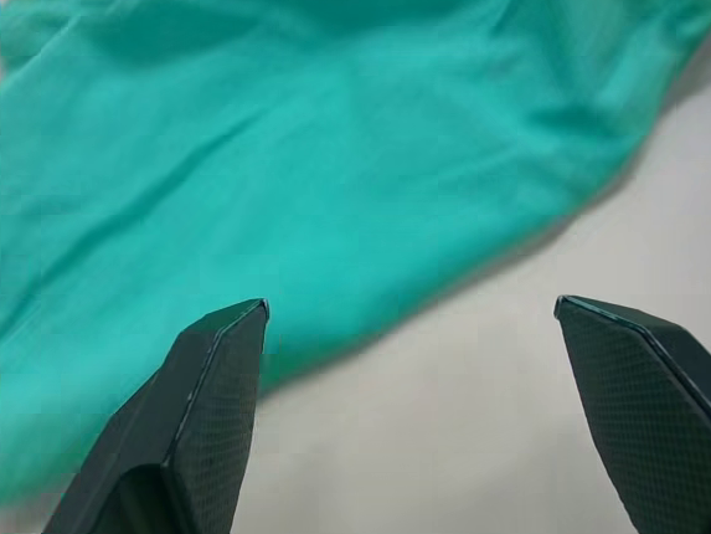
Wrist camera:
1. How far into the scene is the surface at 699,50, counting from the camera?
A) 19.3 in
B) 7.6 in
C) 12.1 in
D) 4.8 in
B) 7.6 in
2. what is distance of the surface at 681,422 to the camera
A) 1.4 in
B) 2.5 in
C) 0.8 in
B) 2.5 in
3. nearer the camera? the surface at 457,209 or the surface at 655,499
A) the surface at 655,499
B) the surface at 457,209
A) the surface at 655,499
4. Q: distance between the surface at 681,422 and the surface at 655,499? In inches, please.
0.5 in
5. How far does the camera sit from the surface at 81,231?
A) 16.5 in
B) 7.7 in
B) 7.7 in
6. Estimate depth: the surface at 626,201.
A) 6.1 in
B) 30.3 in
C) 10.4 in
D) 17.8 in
A) 6.1 in
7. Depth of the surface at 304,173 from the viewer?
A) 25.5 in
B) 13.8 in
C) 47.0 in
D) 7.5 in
D) 7.5 in
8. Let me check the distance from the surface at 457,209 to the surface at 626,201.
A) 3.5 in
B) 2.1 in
B) 2.1 in
